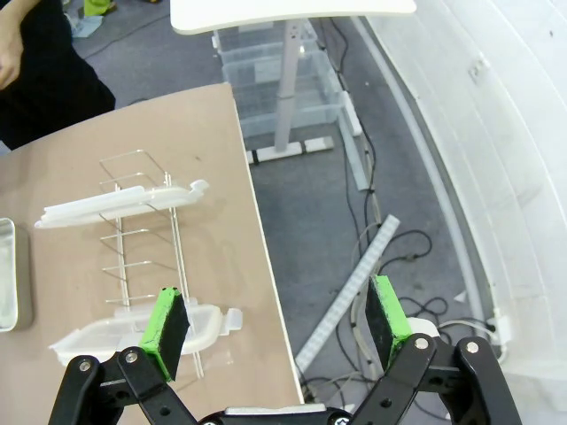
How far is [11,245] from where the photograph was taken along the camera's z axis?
429mm

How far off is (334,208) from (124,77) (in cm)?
152.9

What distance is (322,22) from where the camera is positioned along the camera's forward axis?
1.960m

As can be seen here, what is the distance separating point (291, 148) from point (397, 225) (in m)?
0.650

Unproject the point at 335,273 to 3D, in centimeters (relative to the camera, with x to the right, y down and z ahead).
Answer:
(21.6, 24.7, 142.7)

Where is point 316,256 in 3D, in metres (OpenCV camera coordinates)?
(0.133, 0.171, 1.445)

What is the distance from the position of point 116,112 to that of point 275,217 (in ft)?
3.303

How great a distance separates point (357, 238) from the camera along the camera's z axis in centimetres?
148.7

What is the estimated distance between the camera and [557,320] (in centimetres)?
82.7

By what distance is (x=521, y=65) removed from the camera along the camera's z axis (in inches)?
31.84

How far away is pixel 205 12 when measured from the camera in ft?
1.927

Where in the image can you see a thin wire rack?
[146, 257]

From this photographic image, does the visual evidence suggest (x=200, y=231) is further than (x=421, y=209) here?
No

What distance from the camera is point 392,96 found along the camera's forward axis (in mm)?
1759

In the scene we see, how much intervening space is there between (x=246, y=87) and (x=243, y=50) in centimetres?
22.0

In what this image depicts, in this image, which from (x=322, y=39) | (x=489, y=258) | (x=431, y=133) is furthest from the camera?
(x=322, y=39)

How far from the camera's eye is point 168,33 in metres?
1.888

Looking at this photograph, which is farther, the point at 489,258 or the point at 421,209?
the point at 421,209
